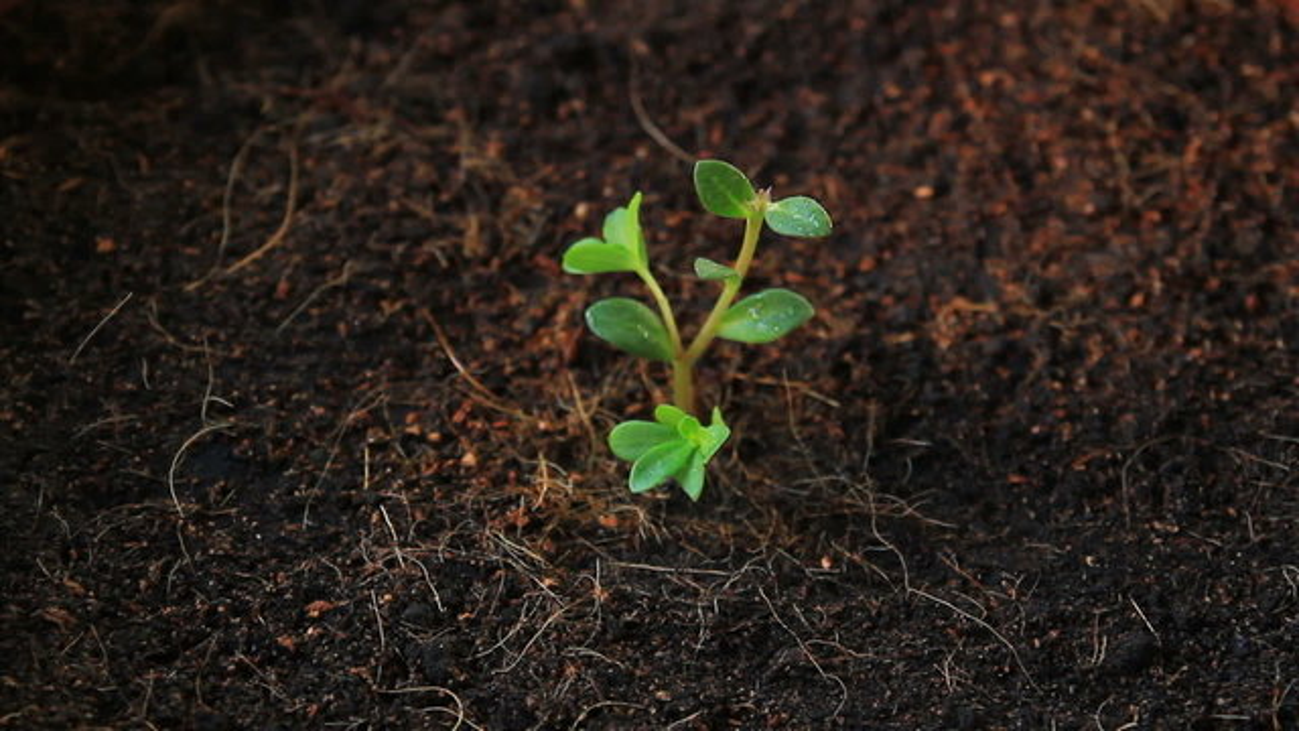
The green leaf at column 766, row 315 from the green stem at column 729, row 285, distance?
0.8 centimetres

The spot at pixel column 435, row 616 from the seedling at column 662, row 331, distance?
6.1 centimetres

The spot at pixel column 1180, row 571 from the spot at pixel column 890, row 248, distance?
8.9 centimetres

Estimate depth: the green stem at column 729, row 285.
39.6 centimetres

